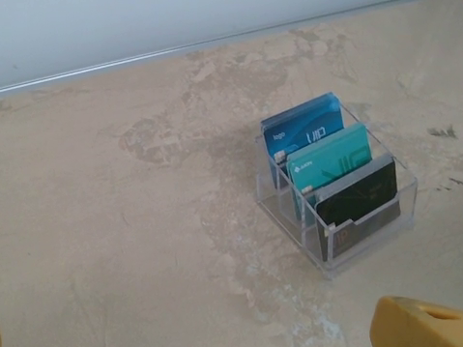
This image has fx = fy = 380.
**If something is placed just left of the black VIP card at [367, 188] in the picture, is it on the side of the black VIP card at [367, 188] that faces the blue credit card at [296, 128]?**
yes

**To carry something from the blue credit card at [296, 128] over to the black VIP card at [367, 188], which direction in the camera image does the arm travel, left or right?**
right

